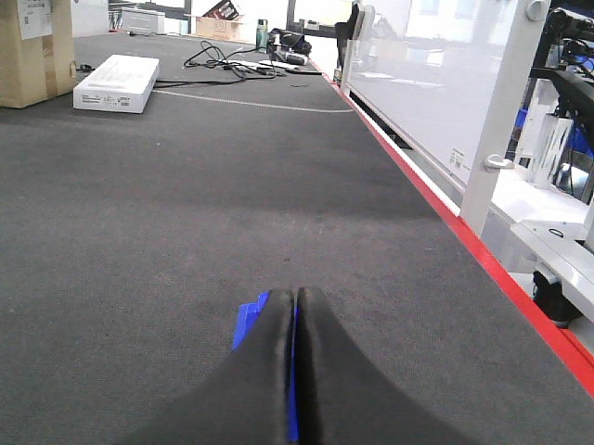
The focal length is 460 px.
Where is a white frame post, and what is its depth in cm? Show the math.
Pixel: (500, 112)
Edges: (487, 111), (515, 119)
Apparent size = √((515 − 487)² + (119 − 111)²) = 29 px
Real size ≈ 3.8 cm
Depth = focal length × real size ÷ apparent size = 460 × 3.8 ÷ 29 = 60.3 cm
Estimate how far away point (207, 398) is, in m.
0.074
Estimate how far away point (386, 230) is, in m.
0.610
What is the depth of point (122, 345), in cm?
35.5
